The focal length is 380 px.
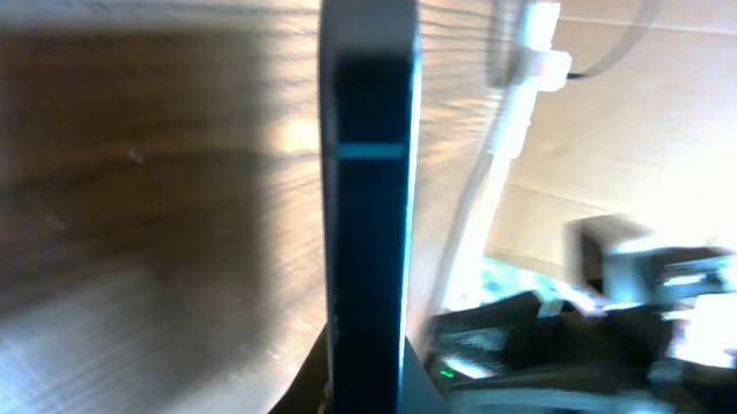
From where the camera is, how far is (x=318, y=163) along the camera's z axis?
0.145 metres

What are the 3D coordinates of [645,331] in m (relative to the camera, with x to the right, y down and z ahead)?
(0.140, 0.063, 0.189)

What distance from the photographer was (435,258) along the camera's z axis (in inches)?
15.07

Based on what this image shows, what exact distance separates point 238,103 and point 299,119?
2.7 cm

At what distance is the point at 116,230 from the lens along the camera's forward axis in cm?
8.1

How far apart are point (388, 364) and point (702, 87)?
982mm

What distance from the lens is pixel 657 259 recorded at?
7.07 inches

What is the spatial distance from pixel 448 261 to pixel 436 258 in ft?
0.205

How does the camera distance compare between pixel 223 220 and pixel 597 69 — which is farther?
pixel 597 69

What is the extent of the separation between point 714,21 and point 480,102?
69.7 centimetres

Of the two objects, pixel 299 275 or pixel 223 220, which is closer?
pixel 223 220

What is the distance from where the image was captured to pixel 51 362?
3.04 inches

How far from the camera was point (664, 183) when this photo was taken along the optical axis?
31.68 inches

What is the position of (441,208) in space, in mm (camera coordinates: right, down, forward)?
(67, 2, 345)

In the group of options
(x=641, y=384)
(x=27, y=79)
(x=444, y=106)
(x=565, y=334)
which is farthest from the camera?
(x=444, y=106)

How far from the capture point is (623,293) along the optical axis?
193mm

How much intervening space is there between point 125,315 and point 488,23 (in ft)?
1.057

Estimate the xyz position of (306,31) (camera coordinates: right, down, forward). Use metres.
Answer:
(-0.020, -0.055, 0.117)

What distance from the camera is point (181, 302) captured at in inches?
4.07

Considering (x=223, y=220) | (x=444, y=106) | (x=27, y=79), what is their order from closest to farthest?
(x=27, y=79) → (x=223, y=220) → (x=444, y=106)

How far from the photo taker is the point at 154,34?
0.252 feet
